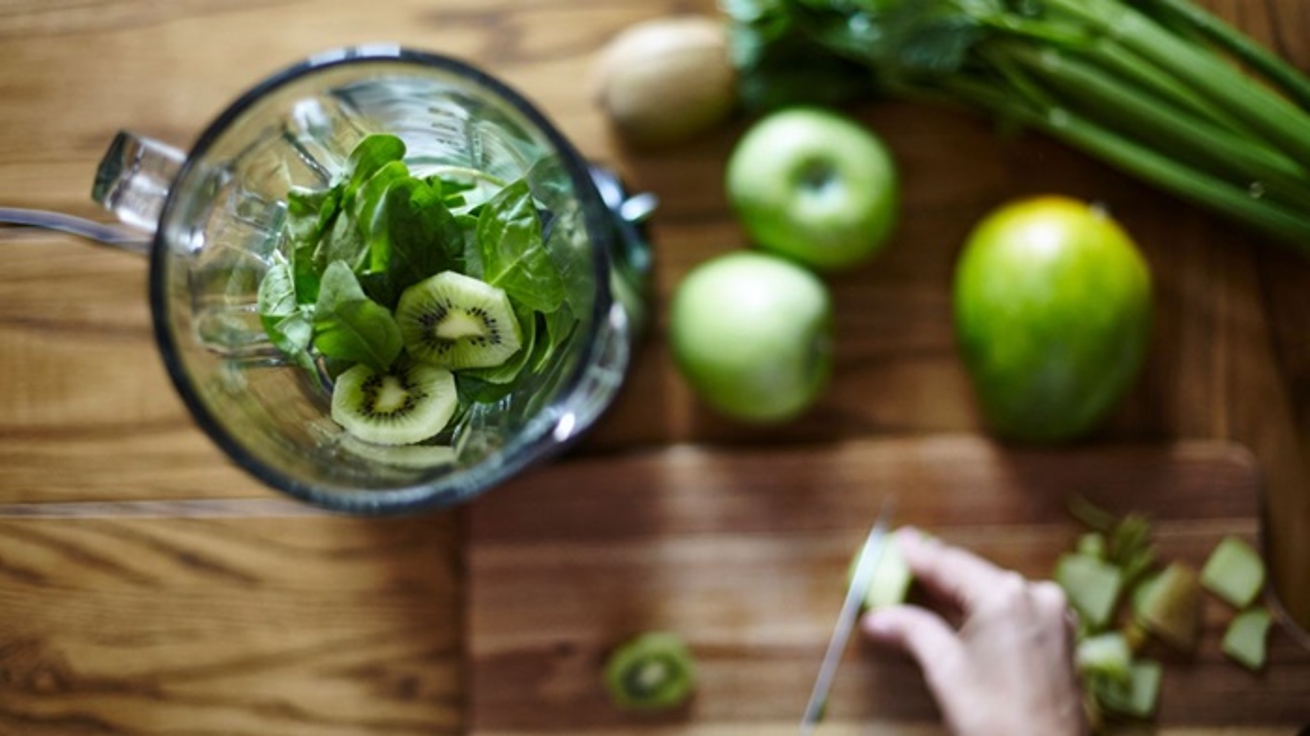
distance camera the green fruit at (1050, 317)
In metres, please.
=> 0.762 metres
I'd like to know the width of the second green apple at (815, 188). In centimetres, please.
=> 8.0 centimetres
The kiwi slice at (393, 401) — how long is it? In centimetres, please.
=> 4.4 centimetres
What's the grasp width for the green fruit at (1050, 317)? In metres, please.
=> 0.086 metres
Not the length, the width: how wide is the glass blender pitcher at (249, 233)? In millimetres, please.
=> 171 millimetres
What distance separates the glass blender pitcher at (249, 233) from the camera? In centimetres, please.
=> 65.0 centimetres
